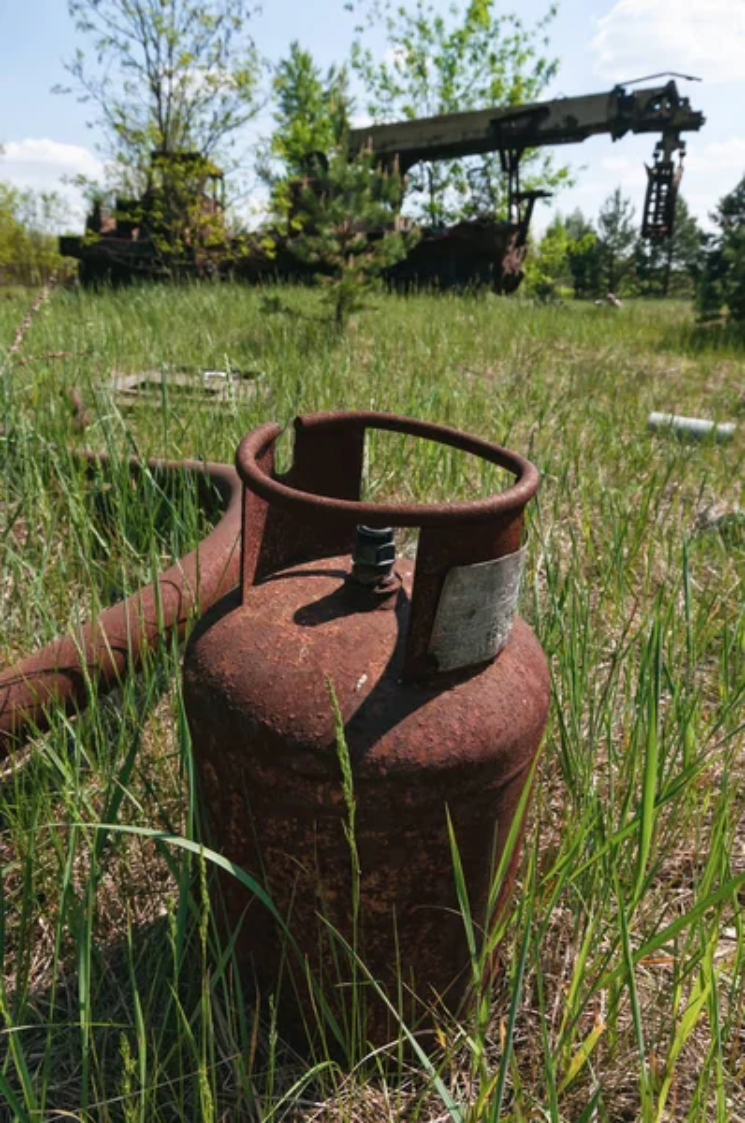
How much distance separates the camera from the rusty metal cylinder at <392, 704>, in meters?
Close to 0.742 m.
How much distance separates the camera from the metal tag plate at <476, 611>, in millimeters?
Somewhere near 749 mm.
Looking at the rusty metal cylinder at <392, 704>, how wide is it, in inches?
Around 10.2 in across.
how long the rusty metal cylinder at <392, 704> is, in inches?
It comes to about 17.7 in.
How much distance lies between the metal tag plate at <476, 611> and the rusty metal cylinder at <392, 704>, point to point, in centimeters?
My estimate is 9.1 cm.
